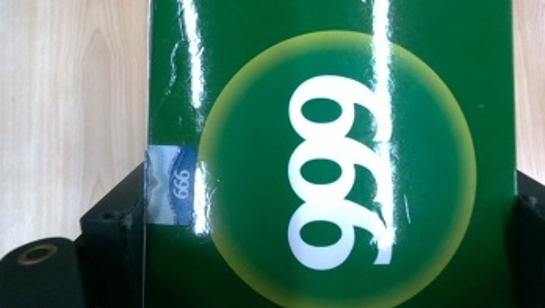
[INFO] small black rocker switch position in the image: Can't see any small black rocker switch.
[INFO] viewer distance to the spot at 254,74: 5.9 centimetres.
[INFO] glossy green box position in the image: 335,158
